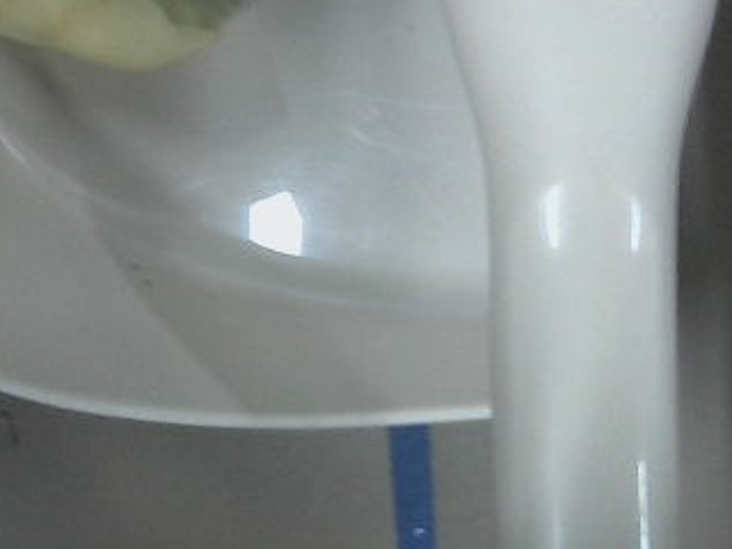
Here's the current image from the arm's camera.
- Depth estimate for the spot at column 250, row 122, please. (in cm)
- 23.1 cm
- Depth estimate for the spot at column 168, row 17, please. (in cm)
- 19.8 cm
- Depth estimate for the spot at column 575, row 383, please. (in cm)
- 12.5 cm
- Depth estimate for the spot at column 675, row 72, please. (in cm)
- 12.5 cm
